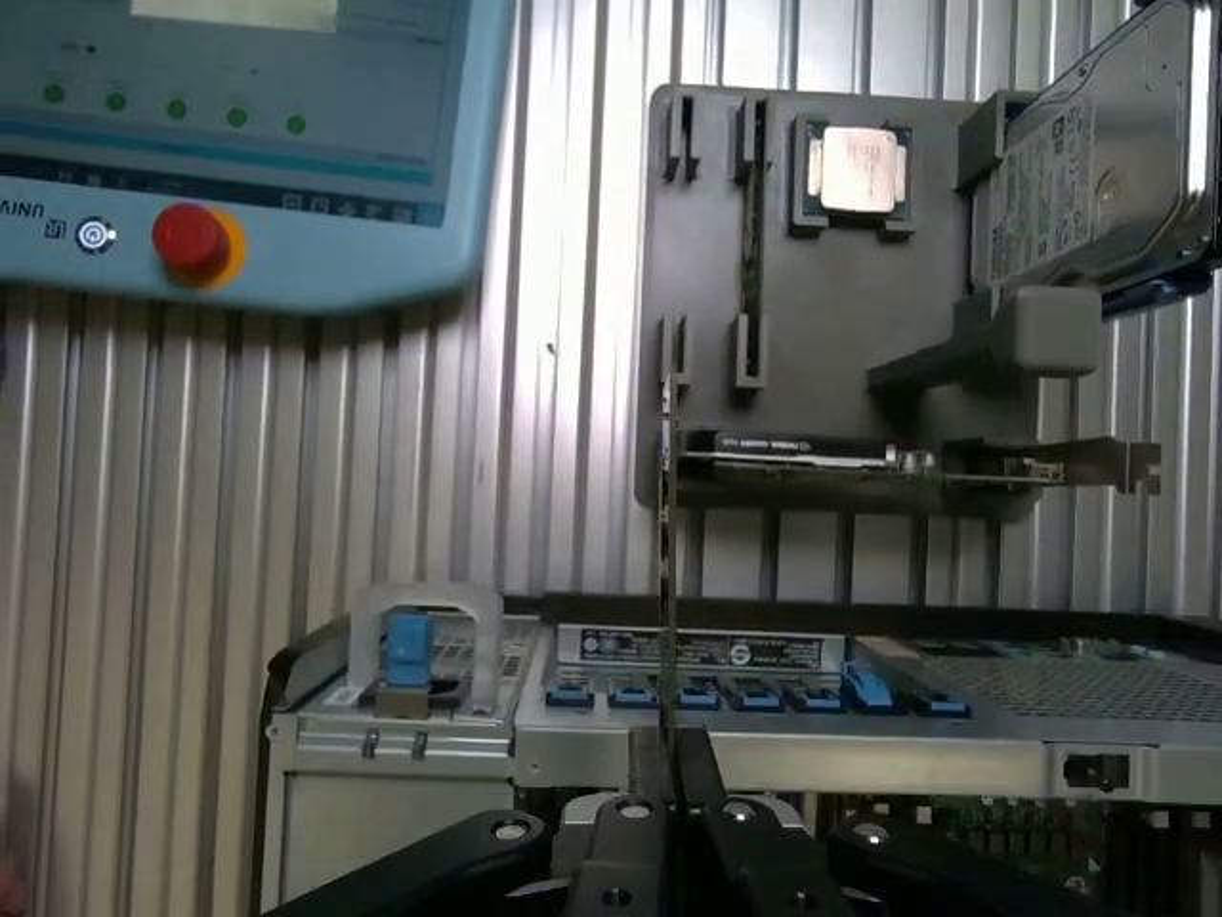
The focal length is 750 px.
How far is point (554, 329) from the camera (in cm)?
39.1
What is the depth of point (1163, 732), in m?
0.233
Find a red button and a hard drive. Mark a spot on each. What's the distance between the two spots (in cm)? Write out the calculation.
Red button: at (188, 237), depth ≈ 32.5 cm
Hard drive: at (1100, 195), depth ≈ 28.5 cm
Gap in the image plane ≈ 37.2 cm
Depth gap = 32.5 - 28.5 = 4.0 cm
Total distance = √(gap in the image plane² + depth gap²) = √(37.2² + 4.0²) = 37.4 cm
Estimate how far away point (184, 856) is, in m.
0.380
